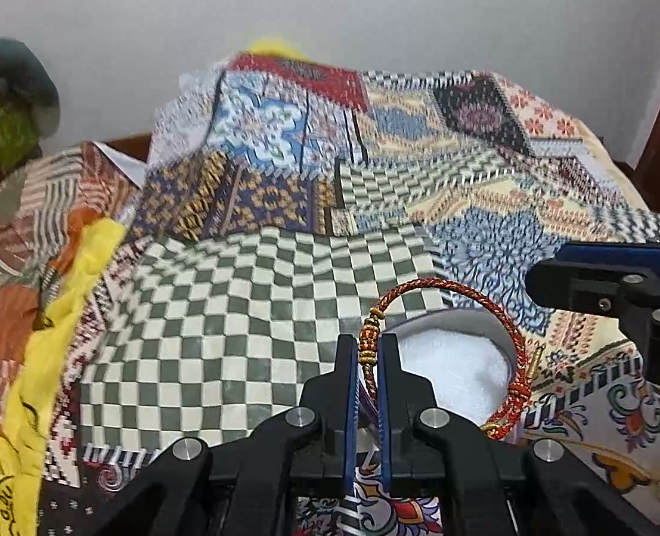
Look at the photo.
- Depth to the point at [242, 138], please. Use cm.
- 40.7 centimeters
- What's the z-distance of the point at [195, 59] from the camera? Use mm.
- 1099 millimeters
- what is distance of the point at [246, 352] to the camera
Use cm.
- 21.1 centimeters
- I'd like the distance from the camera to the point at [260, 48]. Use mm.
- 1116 millimeters
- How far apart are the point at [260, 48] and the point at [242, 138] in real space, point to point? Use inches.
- 37.5 inches
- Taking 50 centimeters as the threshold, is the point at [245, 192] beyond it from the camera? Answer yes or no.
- No
